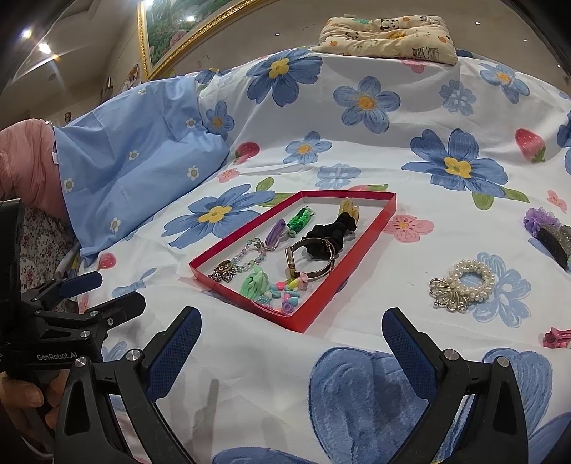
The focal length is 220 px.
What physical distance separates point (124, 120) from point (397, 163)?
96.9 cm

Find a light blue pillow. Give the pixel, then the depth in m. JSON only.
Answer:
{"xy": [135, 167], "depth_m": 0.625}

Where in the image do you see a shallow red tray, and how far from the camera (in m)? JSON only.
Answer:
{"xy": [314, 310], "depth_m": 0.192}

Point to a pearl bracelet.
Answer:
(464, 283)

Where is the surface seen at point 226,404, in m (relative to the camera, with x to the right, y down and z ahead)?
(-0.045, 0.113, 0.121)

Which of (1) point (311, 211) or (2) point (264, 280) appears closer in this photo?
(2) point (264, 280)

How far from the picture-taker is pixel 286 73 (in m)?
0.527

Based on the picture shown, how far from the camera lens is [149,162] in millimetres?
636

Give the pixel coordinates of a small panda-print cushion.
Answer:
(388,36)

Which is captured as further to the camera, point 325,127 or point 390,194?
point 325,127

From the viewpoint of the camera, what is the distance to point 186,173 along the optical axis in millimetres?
658

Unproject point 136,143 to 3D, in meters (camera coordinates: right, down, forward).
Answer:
(-0.614, -0.403, 0.648)

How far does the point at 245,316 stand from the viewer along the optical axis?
0.180m

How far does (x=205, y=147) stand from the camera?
71.2 centimetres

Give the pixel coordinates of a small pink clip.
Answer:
[556,337]

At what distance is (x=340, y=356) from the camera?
0.129 meters

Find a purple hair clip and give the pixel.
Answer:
[546,228]

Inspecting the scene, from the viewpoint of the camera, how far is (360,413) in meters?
0.102

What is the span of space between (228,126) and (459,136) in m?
0.784

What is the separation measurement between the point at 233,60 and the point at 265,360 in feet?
3.967

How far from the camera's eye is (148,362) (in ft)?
0.199

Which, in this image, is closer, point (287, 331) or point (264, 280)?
point (287, 331)

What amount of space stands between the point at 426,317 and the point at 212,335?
0.629 ft
